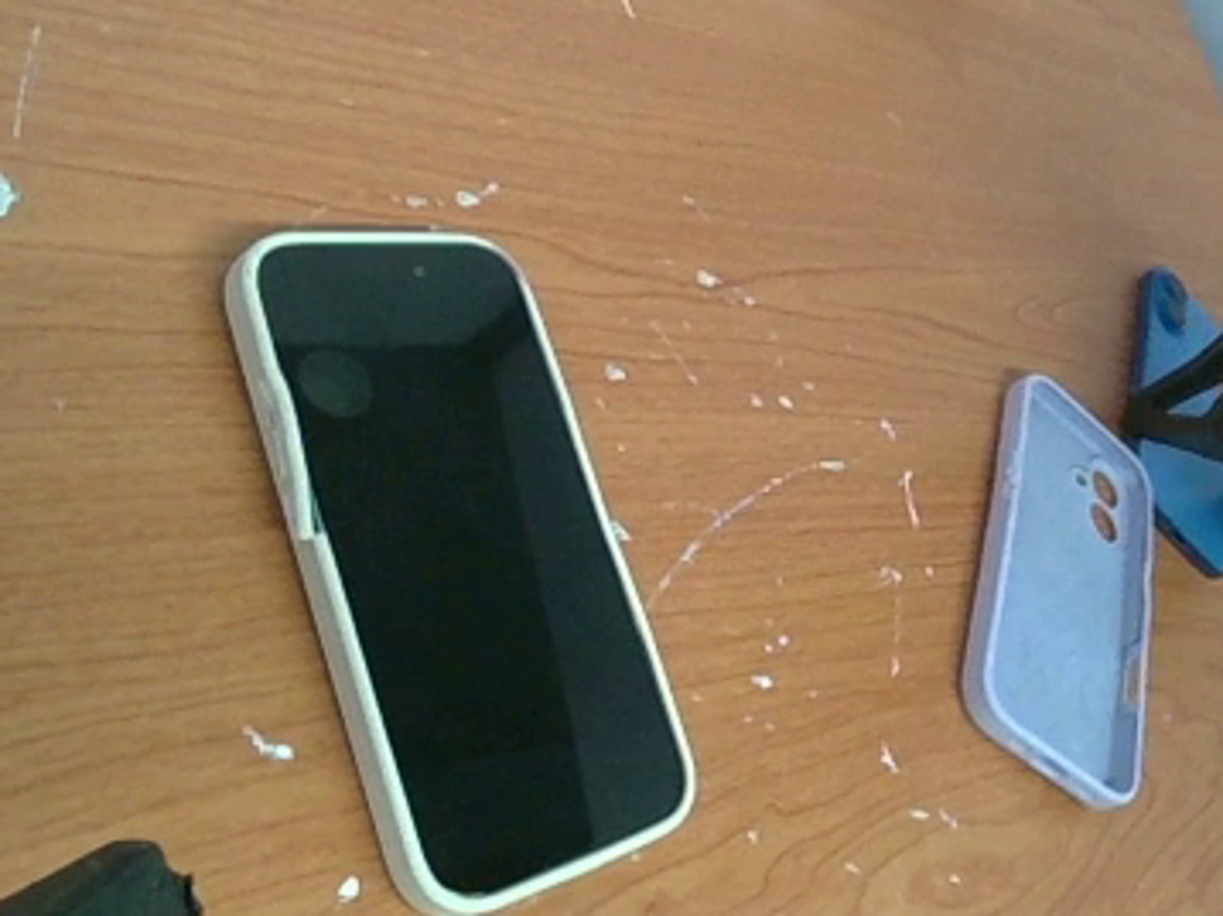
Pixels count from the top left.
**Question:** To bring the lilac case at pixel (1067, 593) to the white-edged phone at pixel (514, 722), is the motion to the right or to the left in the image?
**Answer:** Left.

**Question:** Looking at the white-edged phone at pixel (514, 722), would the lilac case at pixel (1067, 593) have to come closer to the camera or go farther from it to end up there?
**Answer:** Closer.

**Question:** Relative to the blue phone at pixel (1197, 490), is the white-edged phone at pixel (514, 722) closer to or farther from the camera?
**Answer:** Closer.

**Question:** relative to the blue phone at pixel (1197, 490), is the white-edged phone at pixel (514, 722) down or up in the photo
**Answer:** Down.

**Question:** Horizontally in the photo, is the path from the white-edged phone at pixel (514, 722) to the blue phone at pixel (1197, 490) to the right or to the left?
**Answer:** Right.

